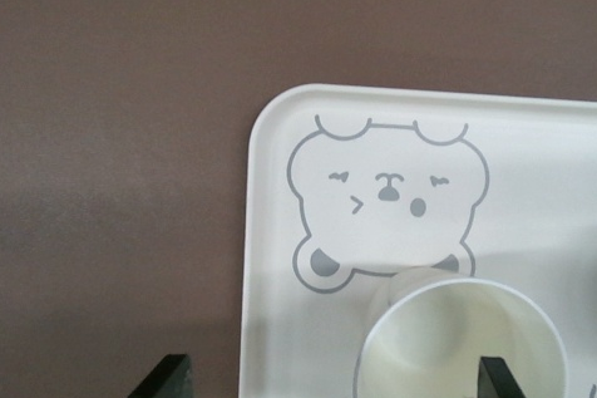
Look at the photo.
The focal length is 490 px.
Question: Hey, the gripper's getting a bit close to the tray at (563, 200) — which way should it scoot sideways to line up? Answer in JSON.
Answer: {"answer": "right"}

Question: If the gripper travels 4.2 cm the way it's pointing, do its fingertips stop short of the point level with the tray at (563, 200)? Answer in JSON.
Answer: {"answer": true}

